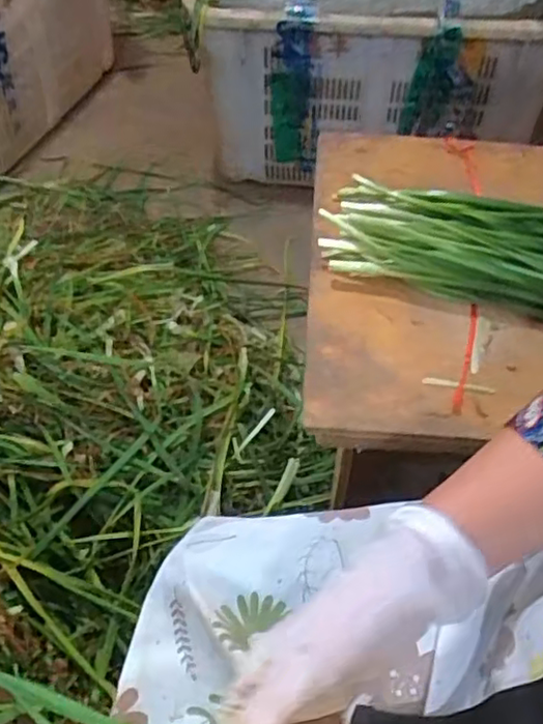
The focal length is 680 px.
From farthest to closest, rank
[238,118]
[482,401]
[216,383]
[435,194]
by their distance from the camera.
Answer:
1. [238,118]
2. [216,383]
3. [435,194]
4. [482,401]

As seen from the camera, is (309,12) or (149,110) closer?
(309,12)

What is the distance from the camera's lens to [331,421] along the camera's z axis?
1.843 ft

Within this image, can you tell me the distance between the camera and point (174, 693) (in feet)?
1.577

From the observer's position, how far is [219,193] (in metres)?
1.366

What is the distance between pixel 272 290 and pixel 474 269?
629 mm

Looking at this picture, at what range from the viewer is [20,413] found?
32.65 inches

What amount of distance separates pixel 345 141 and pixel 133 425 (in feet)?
1.382

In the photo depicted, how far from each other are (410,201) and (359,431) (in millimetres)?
227

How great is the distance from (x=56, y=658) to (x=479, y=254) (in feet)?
2.154

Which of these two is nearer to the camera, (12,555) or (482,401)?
(482,401)

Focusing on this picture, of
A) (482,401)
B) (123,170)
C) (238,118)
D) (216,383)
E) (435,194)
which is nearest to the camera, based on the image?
(482,401)

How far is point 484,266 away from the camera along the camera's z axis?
0.617 metres

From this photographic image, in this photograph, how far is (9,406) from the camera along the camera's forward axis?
0.823m

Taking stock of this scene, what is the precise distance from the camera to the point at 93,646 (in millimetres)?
811

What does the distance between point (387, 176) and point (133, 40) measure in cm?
114.0

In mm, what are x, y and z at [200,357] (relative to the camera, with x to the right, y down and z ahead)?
(-104, -5, 1008)

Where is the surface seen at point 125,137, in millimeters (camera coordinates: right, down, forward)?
(-297, -457, 1434)

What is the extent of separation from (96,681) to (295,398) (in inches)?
18.46

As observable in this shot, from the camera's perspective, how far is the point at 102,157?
1.403 metres

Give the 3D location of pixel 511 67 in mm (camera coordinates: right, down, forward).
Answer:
(396, -482, 1160)

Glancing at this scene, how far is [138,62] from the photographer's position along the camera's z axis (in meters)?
1.603

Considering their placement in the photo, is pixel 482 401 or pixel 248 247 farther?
pixel 248 247
